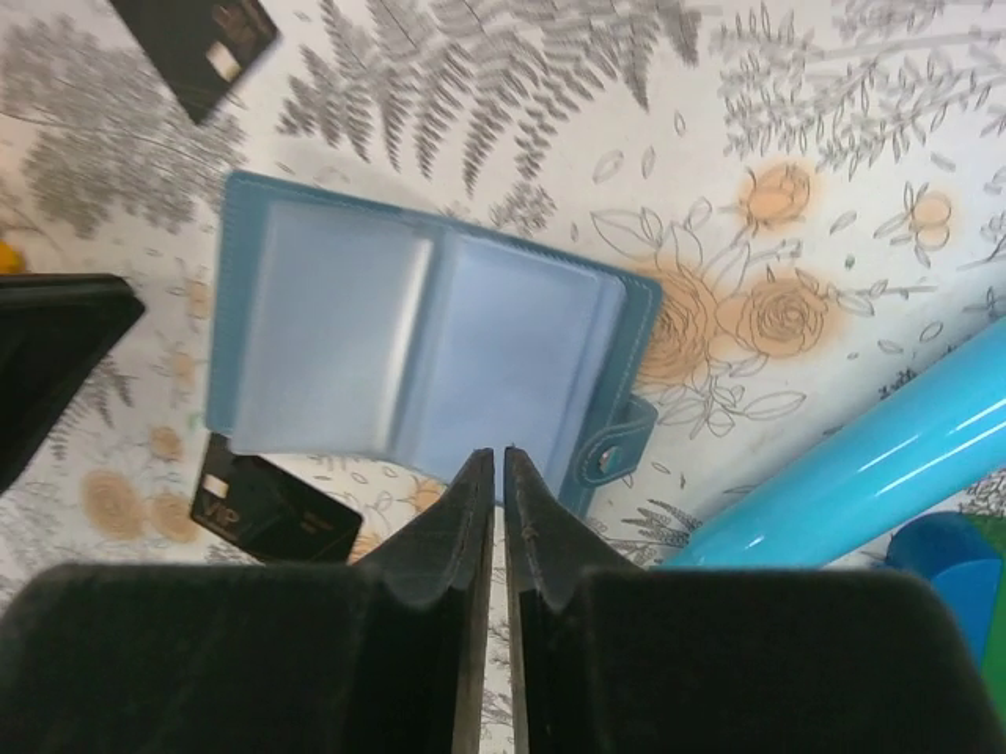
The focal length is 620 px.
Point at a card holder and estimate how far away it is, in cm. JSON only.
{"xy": [411, 338], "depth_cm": 23.7}
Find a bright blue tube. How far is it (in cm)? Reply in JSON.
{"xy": [931, 440], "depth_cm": 17.4}
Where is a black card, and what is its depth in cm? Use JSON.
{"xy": [200, 43], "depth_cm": 24.0}
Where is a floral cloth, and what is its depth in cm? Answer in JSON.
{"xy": [791, 161], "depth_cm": 19.4}
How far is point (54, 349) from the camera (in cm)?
19.1
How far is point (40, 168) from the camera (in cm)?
27.8
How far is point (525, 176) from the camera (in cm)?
21.8
